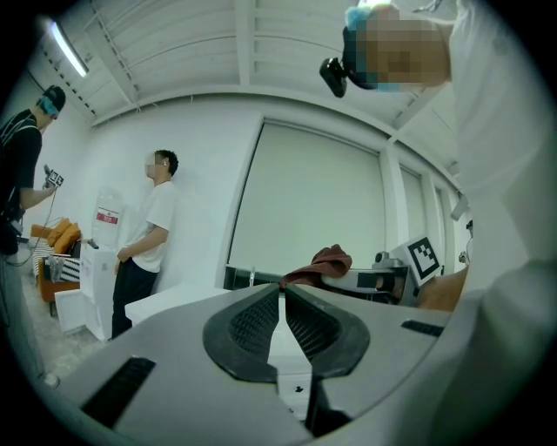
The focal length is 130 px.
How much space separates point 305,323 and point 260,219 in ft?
3.259

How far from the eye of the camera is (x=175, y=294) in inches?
21.31

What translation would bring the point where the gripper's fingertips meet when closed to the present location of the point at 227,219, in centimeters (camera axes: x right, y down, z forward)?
(-40.0, -7.2, 79.5)

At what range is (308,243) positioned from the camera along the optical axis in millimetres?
1040

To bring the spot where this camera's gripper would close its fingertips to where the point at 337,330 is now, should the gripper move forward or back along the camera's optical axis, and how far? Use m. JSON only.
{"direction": "back", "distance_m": 0.058}

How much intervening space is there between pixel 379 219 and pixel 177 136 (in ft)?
7.403

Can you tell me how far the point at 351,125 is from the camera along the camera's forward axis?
1169 millimetres

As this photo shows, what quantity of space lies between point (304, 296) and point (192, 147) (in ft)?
4.781

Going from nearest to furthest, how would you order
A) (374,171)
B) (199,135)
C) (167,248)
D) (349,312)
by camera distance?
(349,312) → (167,248) → (199,135) → (374,171)

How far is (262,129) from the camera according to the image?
4.039 feet

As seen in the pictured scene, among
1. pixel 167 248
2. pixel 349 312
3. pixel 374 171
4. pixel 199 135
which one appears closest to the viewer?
pixel 349 312

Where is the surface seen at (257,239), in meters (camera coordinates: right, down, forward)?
(-0.196, 0.137, 1.015)

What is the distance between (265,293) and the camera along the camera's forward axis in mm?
88

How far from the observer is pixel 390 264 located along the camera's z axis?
0.518ft

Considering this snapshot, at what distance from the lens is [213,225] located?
86.9 cm

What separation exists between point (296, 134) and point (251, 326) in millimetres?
1579

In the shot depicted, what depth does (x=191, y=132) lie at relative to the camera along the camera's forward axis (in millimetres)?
1032

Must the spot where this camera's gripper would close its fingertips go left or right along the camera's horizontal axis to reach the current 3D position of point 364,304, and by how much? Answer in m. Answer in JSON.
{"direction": "right", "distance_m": 0.043}

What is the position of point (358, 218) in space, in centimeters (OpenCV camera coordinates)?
(70.9, -4.1, 112.7)

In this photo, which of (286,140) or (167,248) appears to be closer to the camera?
(167,248)

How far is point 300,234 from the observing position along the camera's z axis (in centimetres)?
104.8

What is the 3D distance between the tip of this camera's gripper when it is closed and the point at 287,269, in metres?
0.933

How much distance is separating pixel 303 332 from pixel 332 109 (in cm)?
173.2

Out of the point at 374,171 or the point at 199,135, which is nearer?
the point at 199,135

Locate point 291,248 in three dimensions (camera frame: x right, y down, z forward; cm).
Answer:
(7.1, 20.7, 102.1)

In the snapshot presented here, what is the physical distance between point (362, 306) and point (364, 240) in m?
1.252

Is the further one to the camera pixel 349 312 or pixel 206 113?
pixel 206 113
